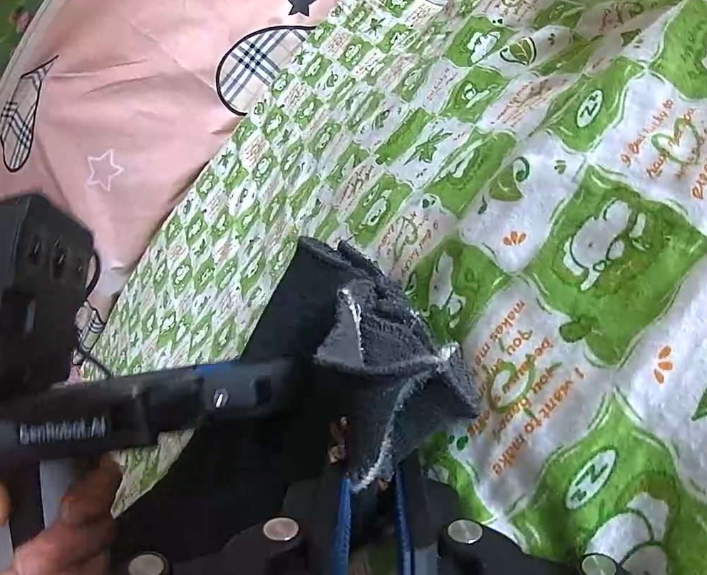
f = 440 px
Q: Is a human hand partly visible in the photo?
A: Yes, at the lower left.
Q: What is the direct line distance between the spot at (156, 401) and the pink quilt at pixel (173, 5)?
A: 597 mm
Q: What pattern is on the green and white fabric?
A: Checkered squares with cartoon figures and lettering.
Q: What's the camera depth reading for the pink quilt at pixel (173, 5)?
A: 485 mm
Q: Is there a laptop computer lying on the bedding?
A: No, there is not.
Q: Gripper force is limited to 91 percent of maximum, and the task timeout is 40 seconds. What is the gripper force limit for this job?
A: The gripper force is limited to 91 percent of maximum.
